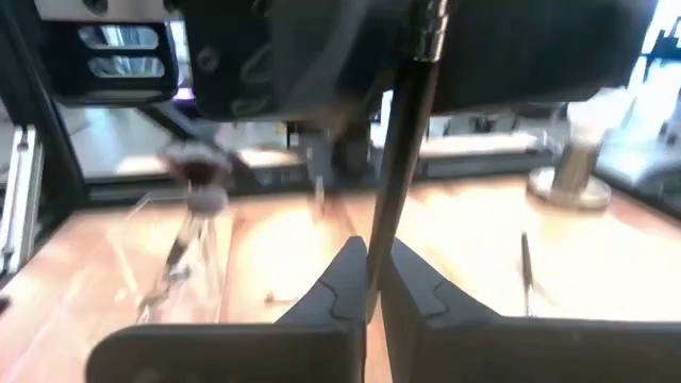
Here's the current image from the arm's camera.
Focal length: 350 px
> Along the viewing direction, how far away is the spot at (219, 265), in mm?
Around 340 mm.
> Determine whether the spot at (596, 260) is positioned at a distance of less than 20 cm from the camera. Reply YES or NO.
NO.
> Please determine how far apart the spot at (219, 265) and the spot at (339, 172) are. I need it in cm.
Around 21.4 cm.
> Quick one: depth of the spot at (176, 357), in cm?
Around 3.5 cm.
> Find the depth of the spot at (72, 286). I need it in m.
Around 0.312 m.
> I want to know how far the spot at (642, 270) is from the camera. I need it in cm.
Around 33.5 cm.
